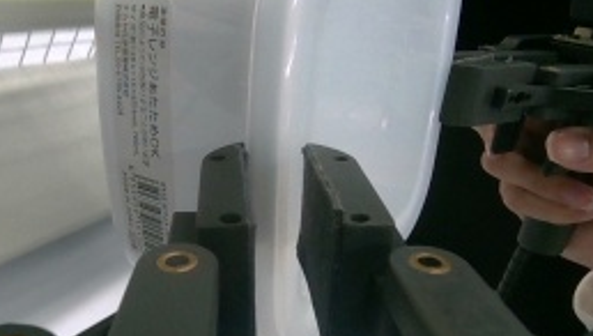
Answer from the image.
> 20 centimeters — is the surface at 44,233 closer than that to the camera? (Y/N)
N
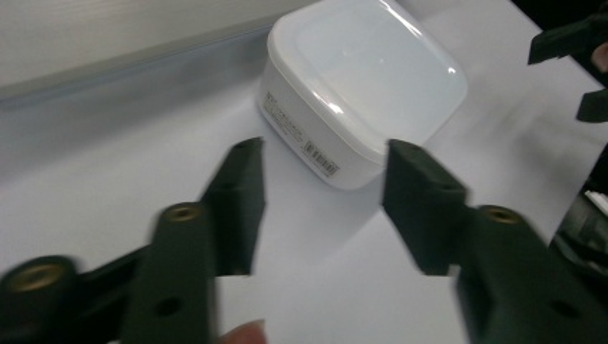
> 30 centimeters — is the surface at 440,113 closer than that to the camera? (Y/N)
Y
